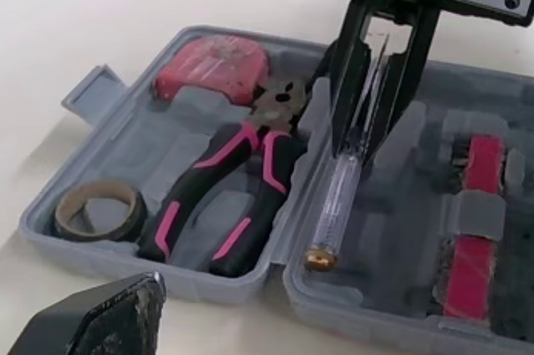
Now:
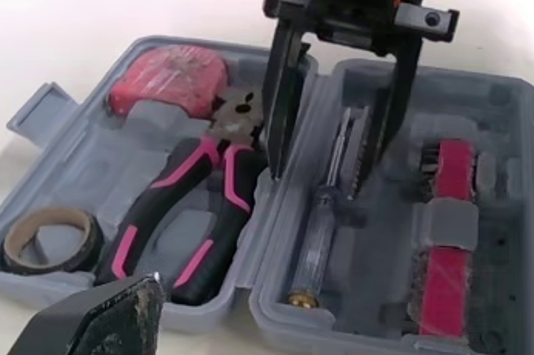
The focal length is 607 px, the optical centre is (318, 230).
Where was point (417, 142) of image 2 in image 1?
[449, 136]
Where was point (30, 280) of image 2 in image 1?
[78, 246]
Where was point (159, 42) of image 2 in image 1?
[205, 32]
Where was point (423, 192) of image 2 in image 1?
[453, 185]
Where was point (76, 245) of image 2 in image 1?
[121, 217]
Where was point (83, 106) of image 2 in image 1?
[132, 89]
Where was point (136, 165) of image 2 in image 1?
[180, 145]
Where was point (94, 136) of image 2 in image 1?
[141, 117]
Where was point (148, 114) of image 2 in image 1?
[192, 99]
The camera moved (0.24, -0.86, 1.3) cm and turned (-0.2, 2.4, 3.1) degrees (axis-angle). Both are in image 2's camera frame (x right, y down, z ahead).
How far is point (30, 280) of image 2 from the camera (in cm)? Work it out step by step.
Same point in image 1: (78, 246)
Lens distortion: small
With the camera's turn undone = (78, 246) rotated by (0.2, -2.4, -3.1) degrees = (49, 258)
Disparity in y = 258 - 280 = -22 px
Pixels from centre = 258 - 230 = 28 px
Depth = (focal length × move down - pixels from centre × move ahead) / disparity = (607 × (-0.86) - 28 × 1.3) / (-22) = (-522.02 - 36.4) / (-22) = -558.42 / (-22) = 25.4 cm
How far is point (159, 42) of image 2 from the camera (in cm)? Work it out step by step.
Same point in image 1: (205, 32)
Lens distortion: small
With the camera's turn undone = (205, 32) rotated by (0.2, -2.4, -3.1) degrees = (168, 35)
Disparity in x = 168 - 159 = 9 px, too small to triangulate
Estimated depth ≈ 36.9 cm
